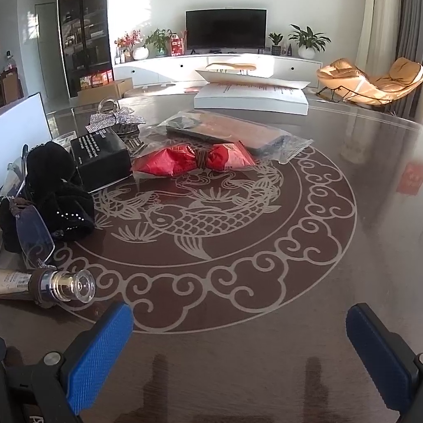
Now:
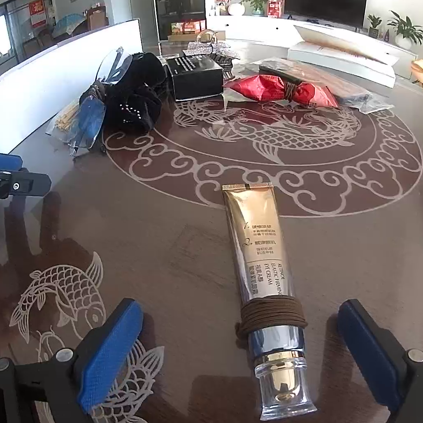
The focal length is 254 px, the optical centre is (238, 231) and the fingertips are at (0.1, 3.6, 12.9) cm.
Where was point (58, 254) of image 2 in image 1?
[25, 410]
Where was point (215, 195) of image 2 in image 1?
[151, 318]
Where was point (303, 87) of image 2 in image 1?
[215, 151]
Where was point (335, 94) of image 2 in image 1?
[250, 147]
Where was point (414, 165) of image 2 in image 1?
[348, 208]
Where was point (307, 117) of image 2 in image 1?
[225, 186]
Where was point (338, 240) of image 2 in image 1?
[286, 335]
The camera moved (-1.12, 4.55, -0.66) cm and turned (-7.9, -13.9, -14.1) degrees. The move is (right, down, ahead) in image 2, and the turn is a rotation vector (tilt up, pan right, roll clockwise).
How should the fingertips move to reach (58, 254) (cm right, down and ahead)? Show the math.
Match in image 1: (25, 410)
Lens distortion: too large to triangulate
Depth by eye ≈ 13.5 cm
Right of the camera ≈ -11.8 cm
Down from the camera ≈ 1.5 cm
From the fingertips = (right, down, depth) - fingertips = (-11.8, 1.5, 13.5) - (0.1, 3.6, 12.9) = (-11.9, -2.1, 0.6) cm
Is that point where the fingertips would close? no
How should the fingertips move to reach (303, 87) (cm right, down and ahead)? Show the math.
Match in image 1: (215, 151)
Lens distortion: too large to triangulate
Depth by eye ≈ 22.8 cm
Right of the camera ≈ 6.8 cm
Down from the camera ≈ -15.1 cm
From the fingertips = (right, down, depth) - fingertips = (6.8, -15.1, 22.8) - (0.1, 3.6, 12.9) = (6.7, -18.7, 9.9) cm
Is that point where the fingertips would close? no
